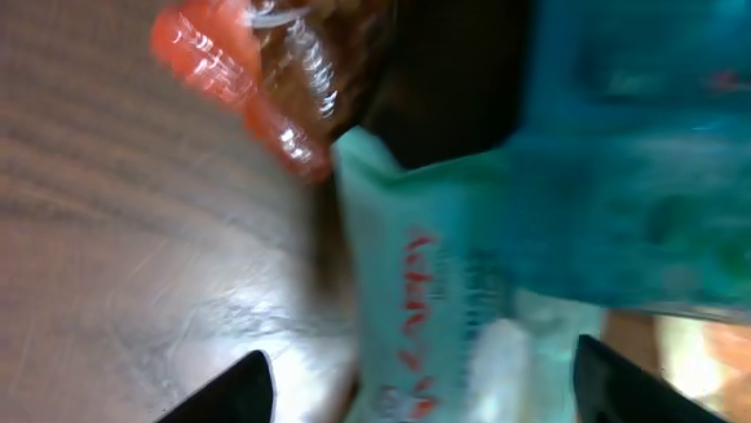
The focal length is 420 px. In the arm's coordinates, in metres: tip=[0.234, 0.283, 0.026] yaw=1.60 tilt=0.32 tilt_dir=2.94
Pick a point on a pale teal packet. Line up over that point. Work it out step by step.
Pale teal packet: at (440, 308)
Spot straight below the gripper: (408, 375)
Offset right in the image ~ 0.008 m
Offset up in the image ~ 0.015 m
Image right, in the arm's axes = (cos(yaw), sin(yaw)) = (cos(1.60), sin(1.60)) = (-0.029, 1.000)
Image up, in the arm's axes = (-sin(yaw), cos(yaw)) = (-1.000, -0.029)
Move = offset right * image right + offset up * image up = 0.008 * (-0.029, 1.000) + 0.015 * (-1.000, -0.029) = (-0.015, 0.008) m
Target = tip + move = (0.234, 0.283) + (-0.015, 0.008) = (0.219, 0.291) m
Distance to move = sqrt((-0.015)**2 + 0.008**2) = 0.017 m
Lined up before moving (within 0.02 m)? 0.017 < 0.02, so yes
